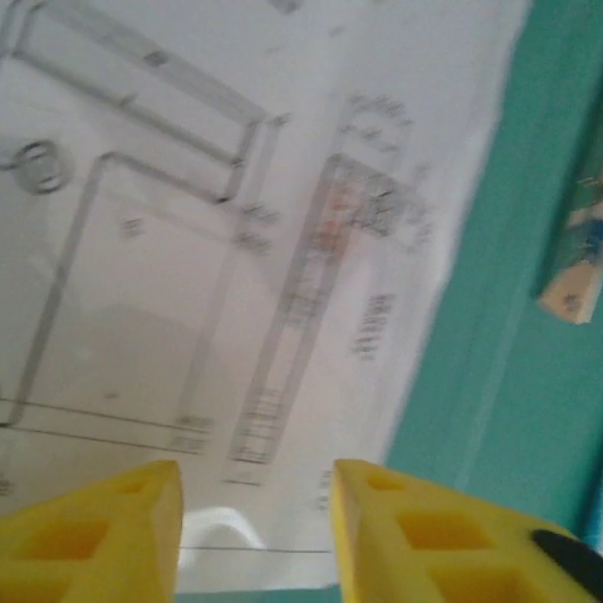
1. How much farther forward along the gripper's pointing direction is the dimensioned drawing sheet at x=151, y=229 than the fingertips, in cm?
2.2
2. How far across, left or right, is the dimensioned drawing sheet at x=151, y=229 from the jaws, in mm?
left by 20
